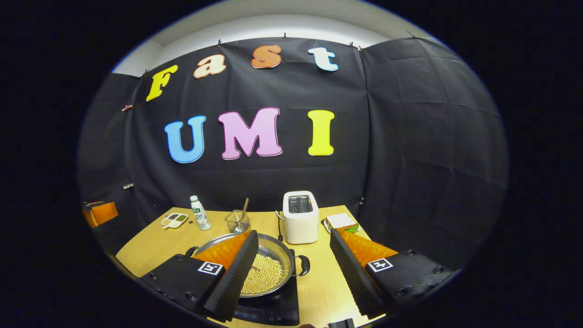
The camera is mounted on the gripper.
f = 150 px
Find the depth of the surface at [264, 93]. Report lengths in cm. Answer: 77.2 centimeters
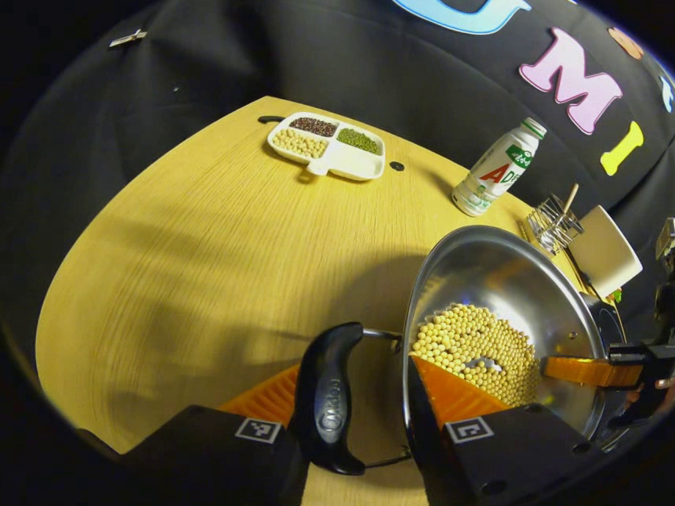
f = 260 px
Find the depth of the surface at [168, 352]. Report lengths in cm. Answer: 11.2 centimeters
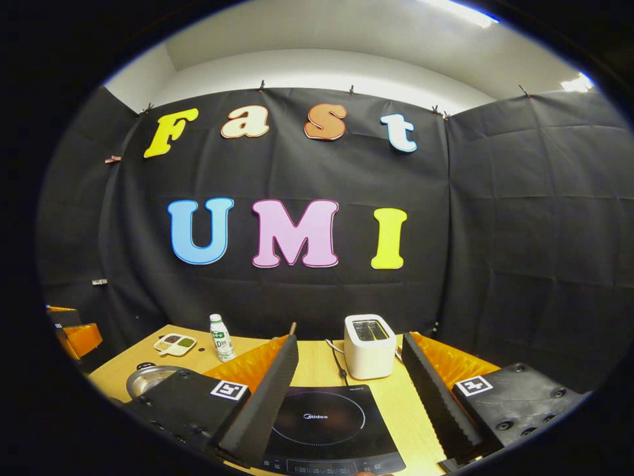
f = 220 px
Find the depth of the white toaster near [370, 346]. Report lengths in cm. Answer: 46.9 centimeters
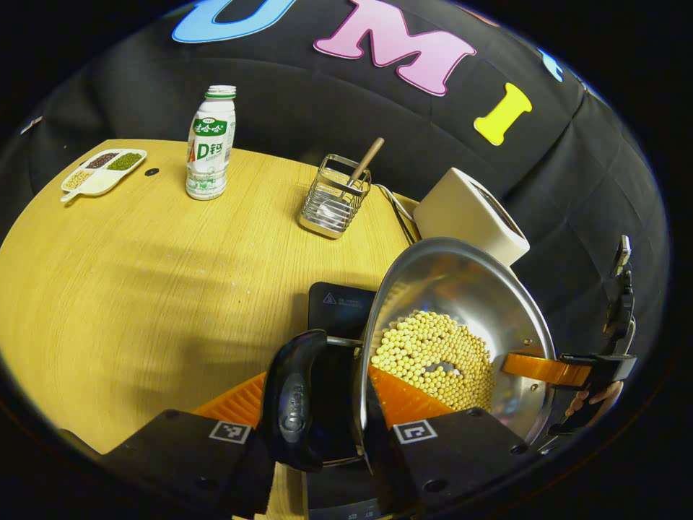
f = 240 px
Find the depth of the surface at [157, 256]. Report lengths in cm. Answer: 20.3 centimeters
